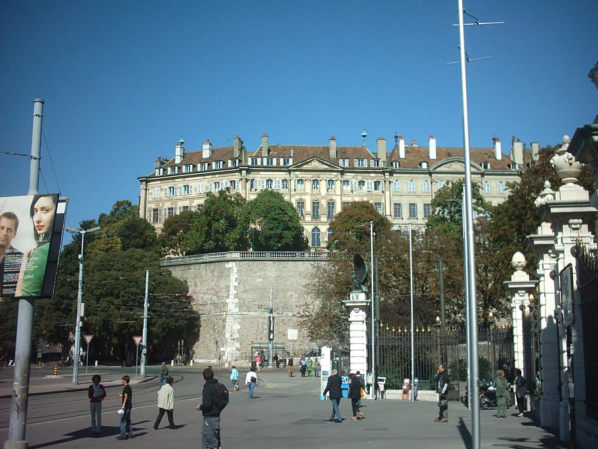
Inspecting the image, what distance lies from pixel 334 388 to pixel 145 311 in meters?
32.6

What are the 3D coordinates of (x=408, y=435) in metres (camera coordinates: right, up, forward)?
(2.60, -5.01, 15.86)

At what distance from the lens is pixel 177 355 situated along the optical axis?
71.8m

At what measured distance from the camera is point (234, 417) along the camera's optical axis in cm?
2068

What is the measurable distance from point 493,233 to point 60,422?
3217cm

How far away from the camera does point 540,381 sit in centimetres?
1928

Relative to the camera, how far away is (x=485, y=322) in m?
45.7

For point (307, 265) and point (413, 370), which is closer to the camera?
point (413, 370)

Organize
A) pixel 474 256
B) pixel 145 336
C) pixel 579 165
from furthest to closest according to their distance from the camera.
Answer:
1. pixel 145 336
2. pixel 579 165
3. pixel 474 256

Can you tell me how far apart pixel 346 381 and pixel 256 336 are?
43.1 meters

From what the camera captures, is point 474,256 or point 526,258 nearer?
point 474,256

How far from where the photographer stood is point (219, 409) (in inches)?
486

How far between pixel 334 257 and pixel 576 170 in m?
39.2

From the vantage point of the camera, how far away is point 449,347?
96.8 ft

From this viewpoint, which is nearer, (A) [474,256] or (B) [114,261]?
(A) [474,256]

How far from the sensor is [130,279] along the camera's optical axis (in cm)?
6768

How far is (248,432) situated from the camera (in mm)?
16887

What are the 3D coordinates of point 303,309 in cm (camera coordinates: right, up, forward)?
(45, -775, 6056)

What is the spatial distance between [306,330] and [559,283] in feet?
184

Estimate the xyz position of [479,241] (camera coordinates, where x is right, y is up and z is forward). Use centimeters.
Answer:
(1333, -127, 4928)

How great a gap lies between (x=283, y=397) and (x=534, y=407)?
467 inches

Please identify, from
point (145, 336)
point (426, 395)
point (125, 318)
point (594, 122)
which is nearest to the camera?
point (594, 122)

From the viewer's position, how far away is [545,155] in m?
39.8
